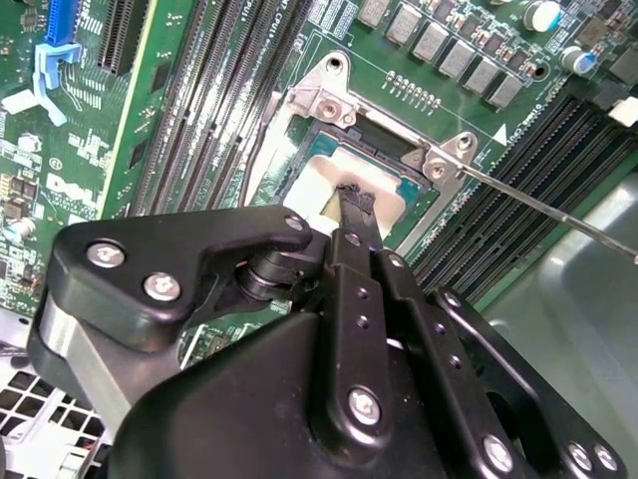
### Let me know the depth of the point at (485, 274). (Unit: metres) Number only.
0.179

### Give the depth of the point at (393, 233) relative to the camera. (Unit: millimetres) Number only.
169

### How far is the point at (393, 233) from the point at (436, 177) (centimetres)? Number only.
3.2

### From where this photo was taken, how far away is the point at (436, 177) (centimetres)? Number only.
14.7

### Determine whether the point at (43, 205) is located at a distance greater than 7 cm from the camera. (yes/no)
yes

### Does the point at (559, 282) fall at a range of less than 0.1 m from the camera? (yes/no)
no

